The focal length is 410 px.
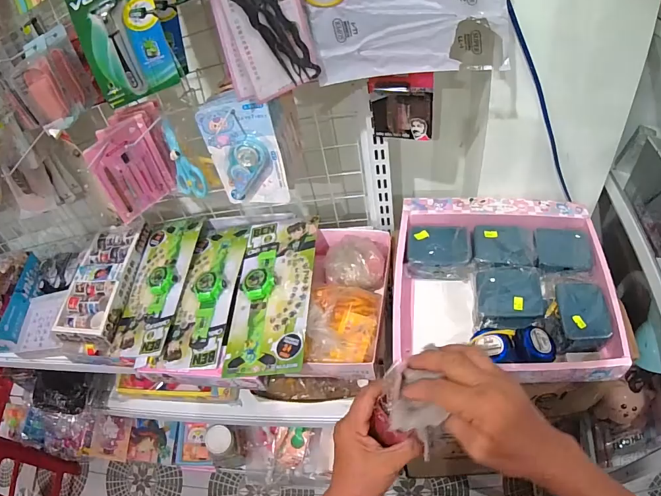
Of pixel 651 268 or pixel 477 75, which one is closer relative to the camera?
pixel 651 268

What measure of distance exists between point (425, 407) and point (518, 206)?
443mm

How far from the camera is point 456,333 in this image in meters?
0.548

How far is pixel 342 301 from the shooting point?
1.910ft

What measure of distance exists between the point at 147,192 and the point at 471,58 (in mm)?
544

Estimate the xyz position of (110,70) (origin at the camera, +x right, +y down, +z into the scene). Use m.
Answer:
(-0.260, -0.220, 0.395)

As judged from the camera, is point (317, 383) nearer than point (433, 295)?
No

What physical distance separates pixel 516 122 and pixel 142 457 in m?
1.405

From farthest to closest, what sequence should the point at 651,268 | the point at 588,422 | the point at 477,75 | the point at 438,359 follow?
1. the point at 588,422
2. the point at 477,75
3. the point at 651,268
4. the point at 438,359

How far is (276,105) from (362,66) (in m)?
0.115

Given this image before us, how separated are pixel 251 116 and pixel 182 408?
2.382 feet

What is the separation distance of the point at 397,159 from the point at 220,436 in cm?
87.3

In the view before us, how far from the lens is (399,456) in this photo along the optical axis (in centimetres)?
31.3

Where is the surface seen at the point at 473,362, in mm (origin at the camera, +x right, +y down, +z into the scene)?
(113, 89, 297)

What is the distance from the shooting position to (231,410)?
88.7 centimetres

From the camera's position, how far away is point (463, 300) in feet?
1.900

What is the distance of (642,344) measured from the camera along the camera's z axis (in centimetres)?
48.4

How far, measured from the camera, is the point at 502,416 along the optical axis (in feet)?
0.823

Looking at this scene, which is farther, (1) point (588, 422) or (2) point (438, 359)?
(1) point (588, 422)

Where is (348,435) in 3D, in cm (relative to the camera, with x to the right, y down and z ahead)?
(1.3, 16.5, 33.2)

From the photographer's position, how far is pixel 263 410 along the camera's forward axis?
884mm

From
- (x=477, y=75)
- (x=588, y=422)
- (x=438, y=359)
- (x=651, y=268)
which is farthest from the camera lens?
(x=588, y=422)

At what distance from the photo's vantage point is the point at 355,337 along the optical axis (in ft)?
1.801
